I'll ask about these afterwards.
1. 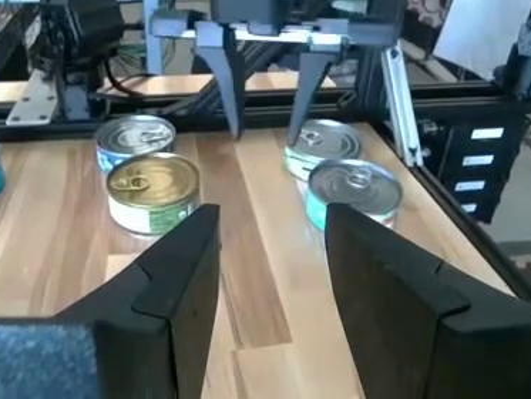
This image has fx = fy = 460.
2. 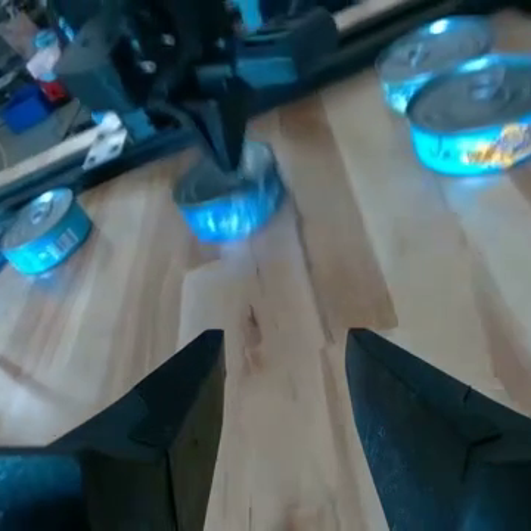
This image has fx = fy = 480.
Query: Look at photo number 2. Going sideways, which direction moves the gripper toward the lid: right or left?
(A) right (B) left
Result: (A) right
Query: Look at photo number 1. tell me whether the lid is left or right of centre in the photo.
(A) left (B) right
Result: (A) left
